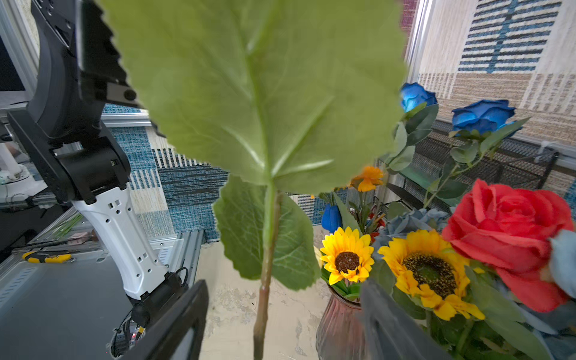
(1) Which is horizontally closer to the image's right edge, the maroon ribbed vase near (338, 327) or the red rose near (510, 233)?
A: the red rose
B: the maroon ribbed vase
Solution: A
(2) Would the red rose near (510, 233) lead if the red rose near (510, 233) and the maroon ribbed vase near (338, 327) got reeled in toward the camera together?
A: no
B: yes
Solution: B
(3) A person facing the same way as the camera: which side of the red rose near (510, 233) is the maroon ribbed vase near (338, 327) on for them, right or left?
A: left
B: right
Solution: A
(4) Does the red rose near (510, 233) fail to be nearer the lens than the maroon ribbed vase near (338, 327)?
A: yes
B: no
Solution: B
